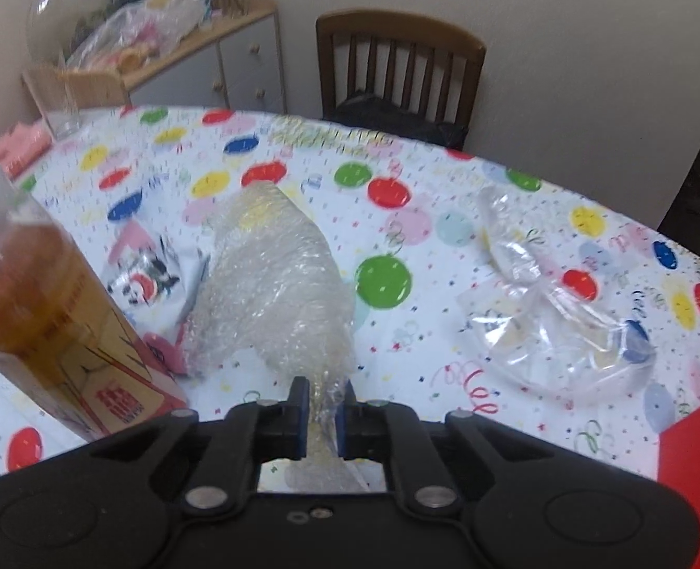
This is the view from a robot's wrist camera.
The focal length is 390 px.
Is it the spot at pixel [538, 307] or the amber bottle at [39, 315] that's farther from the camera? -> spot at pixel [538, 307]
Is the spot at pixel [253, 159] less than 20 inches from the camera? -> yes
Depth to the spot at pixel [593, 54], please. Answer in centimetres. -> 71.0
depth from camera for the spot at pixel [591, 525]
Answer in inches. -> 1.7
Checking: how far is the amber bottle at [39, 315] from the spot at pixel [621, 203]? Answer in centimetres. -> 133.2
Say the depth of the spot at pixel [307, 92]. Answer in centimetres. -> 107.0
